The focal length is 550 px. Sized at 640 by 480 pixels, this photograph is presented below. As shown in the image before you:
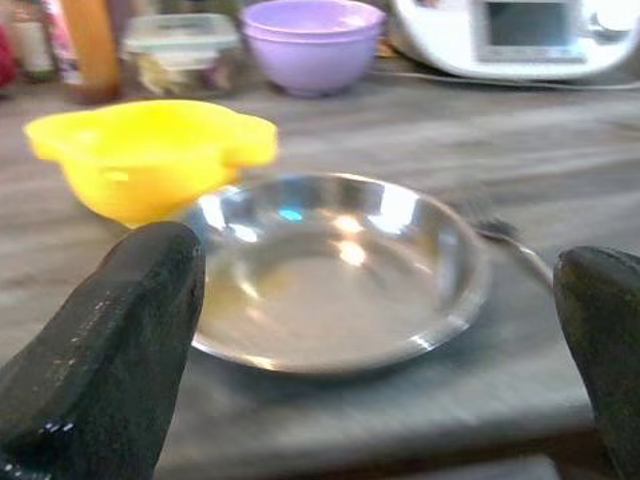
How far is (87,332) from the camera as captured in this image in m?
0.066

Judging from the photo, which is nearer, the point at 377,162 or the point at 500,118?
the point at 377,162

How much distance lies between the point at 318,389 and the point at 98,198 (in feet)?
0.543

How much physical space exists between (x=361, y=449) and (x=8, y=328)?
17.7cm

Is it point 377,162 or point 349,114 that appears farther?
point 349,114

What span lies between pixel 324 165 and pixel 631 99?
36.7 centimetres

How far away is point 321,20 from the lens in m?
0.575

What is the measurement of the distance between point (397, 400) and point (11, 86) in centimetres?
55.7

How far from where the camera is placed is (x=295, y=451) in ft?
0.685

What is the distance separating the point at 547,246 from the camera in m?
0.312

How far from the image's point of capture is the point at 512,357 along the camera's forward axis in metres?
0.239

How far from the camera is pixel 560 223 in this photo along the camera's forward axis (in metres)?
0.335

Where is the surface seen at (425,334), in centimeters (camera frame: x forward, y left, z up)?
(21.1, -4.2, -3.7)

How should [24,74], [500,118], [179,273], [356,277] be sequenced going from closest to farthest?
[179,273]
[356,277]
[500,118]
[24,74]

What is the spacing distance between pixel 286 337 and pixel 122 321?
18.7 centimetres

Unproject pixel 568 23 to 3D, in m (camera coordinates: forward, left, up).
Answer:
(0.558, -0.270, 0.236)

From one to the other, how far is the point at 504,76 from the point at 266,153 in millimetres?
353

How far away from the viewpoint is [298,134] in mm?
465

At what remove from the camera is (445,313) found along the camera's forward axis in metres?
0.245

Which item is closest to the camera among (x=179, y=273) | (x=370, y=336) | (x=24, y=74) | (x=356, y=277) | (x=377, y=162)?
(x=179, y=273)

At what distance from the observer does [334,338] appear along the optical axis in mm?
249

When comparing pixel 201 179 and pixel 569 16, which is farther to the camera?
pixel 569 16

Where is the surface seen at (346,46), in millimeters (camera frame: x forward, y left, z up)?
(506, -26, 186)
